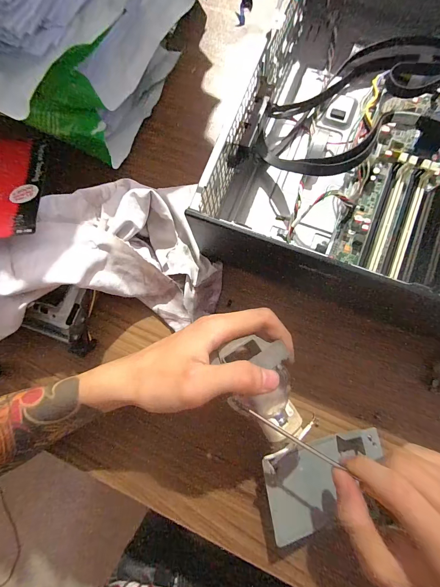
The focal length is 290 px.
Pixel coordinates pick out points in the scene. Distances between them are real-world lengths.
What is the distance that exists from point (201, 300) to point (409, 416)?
0.222 meters

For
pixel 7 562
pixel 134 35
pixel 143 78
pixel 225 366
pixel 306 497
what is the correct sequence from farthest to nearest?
pixel 7 562 → pixel 143 78 → pixel 134 35 → pixel 306 497 → pixel 225 366

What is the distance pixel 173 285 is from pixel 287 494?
0.203 m

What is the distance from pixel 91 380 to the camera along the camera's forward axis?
8.35 inches

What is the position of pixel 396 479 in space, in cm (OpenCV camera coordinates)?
(10.5, 11.1, 17.1)

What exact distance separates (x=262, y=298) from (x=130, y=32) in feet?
0.904

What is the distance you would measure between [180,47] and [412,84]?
0.253 meters

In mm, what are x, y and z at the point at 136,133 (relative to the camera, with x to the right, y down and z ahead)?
(-91, -175, 312)

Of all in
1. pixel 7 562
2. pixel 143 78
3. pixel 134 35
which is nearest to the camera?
pixel 134 35

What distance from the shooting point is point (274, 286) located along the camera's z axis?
28.8 cm

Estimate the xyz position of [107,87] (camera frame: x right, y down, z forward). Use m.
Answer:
(-0.104, -0.191, 0.265)

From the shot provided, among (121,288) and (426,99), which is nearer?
(121,288)

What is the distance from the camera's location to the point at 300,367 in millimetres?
280

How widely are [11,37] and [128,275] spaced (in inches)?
7.32

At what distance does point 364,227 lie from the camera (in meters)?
0.277

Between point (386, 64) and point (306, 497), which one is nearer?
point (306, 497)

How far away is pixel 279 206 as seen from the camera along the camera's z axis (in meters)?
0.303

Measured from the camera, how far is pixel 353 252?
0.282m

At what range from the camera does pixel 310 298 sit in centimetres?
28.1

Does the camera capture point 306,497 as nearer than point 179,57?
Yes

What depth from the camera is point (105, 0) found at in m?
0.238

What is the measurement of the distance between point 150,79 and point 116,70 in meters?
0.043

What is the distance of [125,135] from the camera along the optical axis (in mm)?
301
